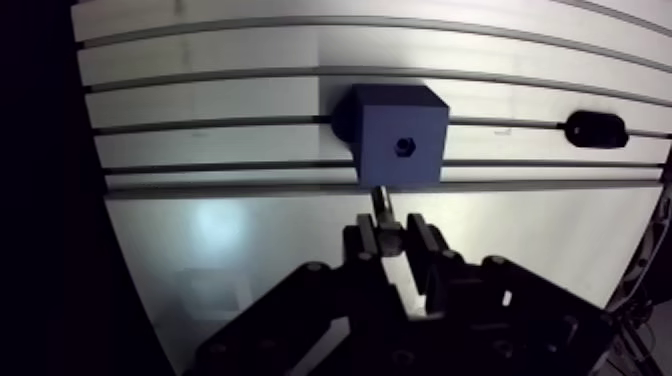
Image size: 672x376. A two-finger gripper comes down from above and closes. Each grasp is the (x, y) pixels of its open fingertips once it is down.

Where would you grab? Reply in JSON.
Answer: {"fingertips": [[597, 158], [607, 104]]}

